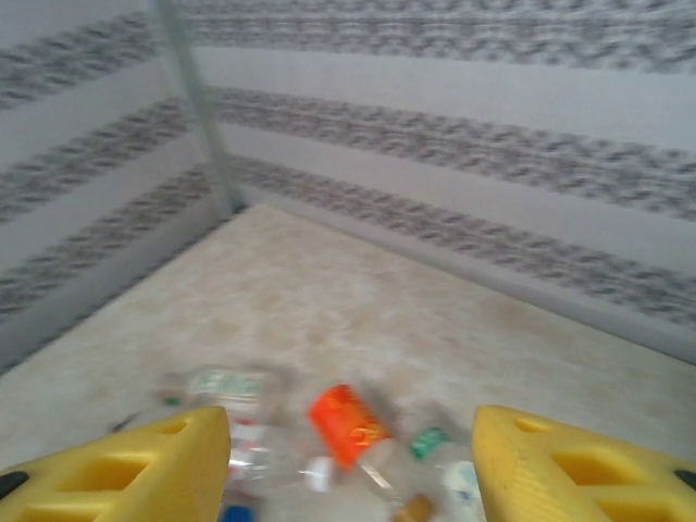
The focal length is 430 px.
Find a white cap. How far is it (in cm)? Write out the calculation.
Position in the image: (320, 472)
Endpoints: (305, 471), (333, 476)
Span in the image = √((333 - 305)² + (476 - 471)²) = 28 px
Real span ≈ 2.7 cm
Distance = focal length · real span / span in the image = 430 · 2.7 / 28 = 41.5 cm
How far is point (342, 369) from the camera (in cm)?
54.4
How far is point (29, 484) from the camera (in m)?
0.061
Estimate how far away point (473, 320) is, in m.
0.574
